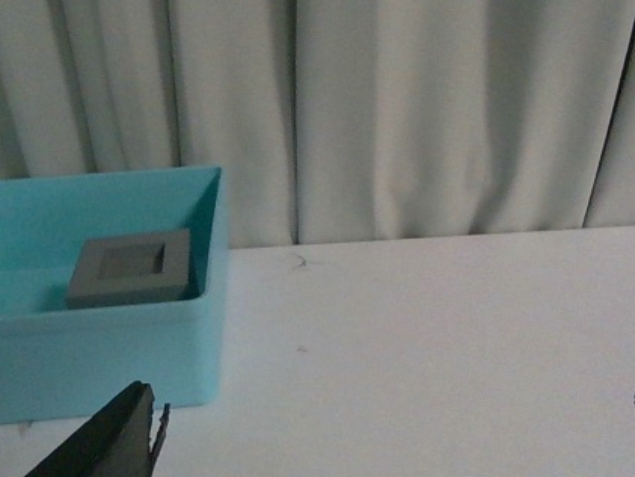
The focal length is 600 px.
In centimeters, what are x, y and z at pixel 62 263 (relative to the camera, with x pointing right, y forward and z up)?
(-26.5, 62.4, -2.6)

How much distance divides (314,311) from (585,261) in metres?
0.286

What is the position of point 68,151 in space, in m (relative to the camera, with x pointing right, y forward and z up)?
(-0.243, 0.588, 0.085)

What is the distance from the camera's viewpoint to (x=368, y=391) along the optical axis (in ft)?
1.523

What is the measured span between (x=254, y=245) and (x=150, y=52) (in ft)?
0.736

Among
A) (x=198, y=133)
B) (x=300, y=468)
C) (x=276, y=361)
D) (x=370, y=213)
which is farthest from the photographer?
(x=370, y=213)

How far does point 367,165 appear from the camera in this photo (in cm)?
60.9

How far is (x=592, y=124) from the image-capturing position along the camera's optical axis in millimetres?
586

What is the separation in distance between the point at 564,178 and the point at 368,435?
14.28 inches

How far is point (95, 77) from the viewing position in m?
0.549

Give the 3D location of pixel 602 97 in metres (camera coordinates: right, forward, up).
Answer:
(0.272, 0.570, 0.135)

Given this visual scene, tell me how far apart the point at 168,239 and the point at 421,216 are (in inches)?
11.12

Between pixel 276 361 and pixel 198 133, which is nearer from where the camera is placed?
pixel 276 361

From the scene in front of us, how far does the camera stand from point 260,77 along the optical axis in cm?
56.5

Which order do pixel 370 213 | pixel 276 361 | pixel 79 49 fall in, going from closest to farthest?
pixel 276 361
pixel 79 49
pixel 370 213

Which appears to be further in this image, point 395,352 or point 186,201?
point 186,201

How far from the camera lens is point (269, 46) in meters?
0.553

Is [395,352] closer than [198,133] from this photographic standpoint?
Yes

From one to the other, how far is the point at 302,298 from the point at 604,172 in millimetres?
344

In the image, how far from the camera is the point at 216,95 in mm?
565

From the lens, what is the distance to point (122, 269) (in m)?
0.478

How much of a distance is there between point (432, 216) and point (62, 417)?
1.345 feet

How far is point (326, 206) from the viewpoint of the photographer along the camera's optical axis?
2.085 feet
